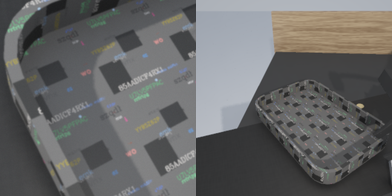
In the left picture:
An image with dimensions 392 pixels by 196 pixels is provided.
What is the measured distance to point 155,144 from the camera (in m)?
0.203

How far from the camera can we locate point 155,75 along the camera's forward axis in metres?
0.221

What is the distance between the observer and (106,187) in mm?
186

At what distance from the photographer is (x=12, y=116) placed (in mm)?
192

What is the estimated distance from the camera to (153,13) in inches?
9.38

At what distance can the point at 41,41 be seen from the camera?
0.692 feet
